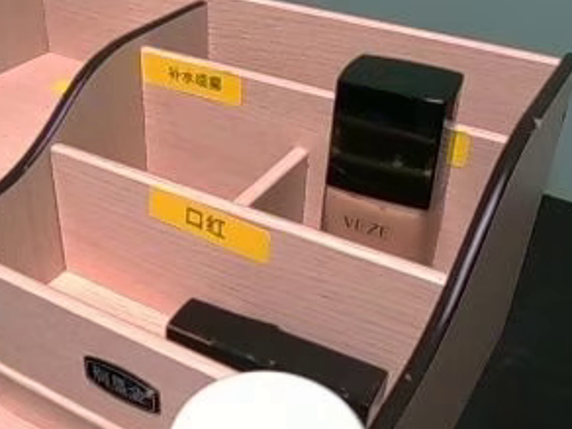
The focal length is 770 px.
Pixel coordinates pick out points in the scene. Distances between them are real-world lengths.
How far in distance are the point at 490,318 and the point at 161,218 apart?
138 mm

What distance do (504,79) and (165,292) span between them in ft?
0.514

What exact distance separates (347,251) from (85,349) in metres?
0.089

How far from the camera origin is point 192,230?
10.78 inches

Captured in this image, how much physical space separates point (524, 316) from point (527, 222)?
0.086 meters

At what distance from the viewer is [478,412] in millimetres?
333

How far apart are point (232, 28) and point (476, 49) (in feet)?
0.375

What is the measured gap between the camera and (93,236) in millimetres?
303

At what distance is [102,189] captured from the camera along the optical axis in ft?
0.943

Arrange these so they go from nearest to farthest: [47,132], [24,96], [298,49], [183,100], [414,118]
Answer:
[414,118]
[47,132]
[183,100]
[298,49]
[24,96]

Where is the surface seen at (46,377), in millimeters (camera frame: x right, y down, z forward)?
(-85, 57, 264)

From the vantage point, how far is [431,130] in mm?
250

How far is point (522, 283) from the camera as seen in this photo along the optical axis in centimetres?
41.1

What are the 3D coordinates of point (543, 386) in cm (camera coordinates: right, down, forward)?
(11.3, 7.6, 34.8)

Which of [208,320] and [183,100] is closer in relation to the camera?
[208,320]

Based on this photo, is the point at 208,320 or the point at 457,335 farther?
the point at 208,320

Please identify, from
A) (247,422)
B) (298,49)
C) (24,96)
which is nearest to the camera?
(247,422)

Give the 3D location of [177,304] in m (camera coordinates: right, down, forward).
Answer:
(-0.042, 0.035, 0.296)

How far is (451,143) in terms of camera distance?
0.881ft

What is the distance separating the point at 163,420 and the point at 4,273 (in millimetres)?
72

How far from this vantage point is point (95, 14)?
0.402 m

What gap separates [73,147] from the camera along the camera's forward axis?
294mm
